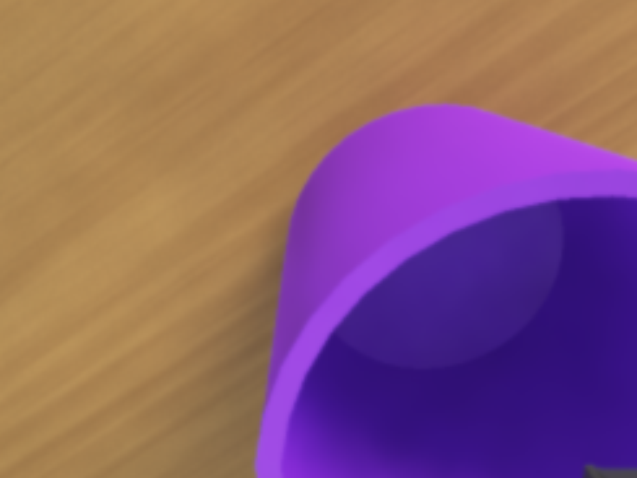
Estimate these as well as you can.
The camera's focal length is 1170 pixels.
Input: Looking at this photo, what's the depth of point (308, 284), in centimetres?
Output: ~14.9 centimetres
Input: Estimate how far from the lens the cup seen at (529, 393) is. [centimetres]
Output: ~20.9 centimetres
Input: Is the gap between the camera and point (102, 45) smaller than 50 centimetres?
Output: Yes
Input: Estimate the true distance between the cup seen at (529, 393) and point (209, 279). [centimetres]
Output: ~6.1 centimetres
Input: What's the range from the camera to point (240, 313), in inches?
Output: ~8.6 inches
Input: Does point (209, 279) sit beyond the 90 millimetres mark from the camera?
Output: Yes
